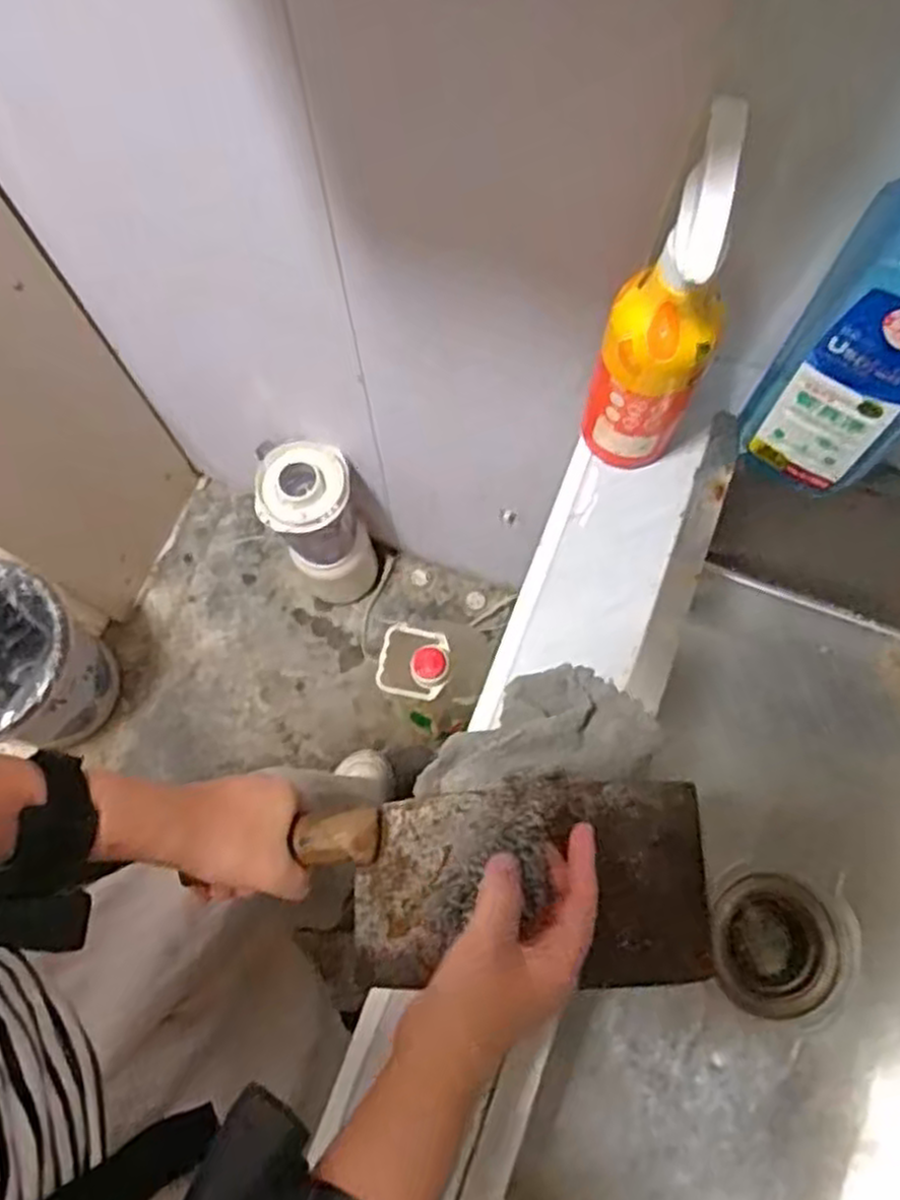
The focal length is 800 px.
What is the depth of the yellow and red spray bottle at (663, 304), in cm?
48.4
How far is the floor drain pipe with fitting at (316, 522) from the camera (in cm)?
119.5
